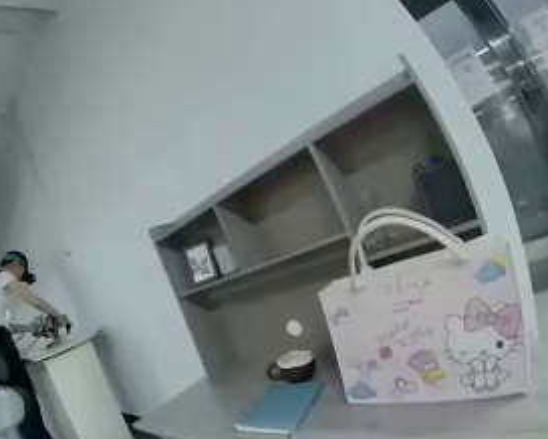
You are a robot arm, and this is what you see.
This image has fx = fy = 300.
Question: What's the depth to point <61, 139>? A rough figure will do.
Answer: 149cm.

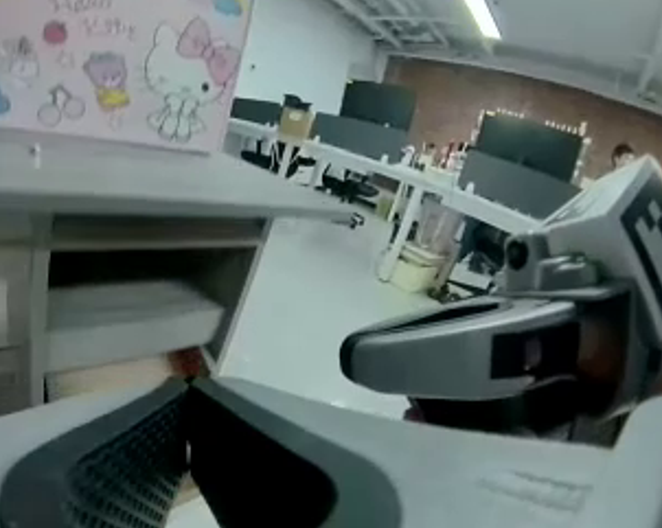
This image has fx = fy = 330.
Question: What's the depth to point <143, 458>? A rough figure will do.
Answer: 7cm.

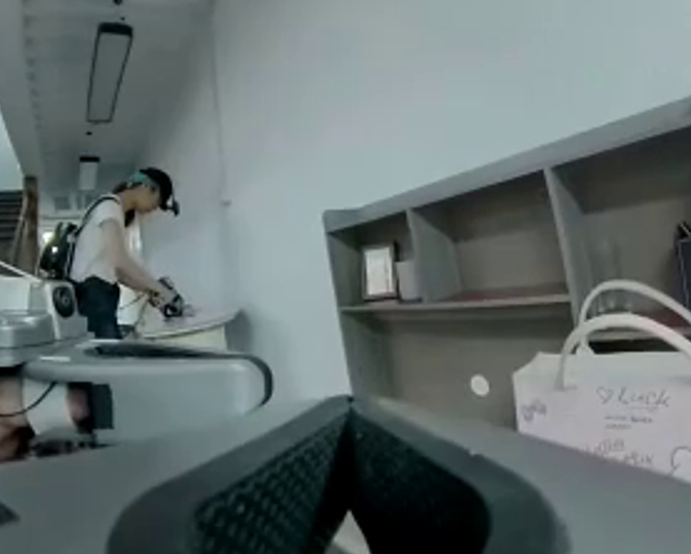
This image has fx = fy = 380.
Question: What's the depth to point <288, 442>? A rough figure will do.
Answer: 9cm.

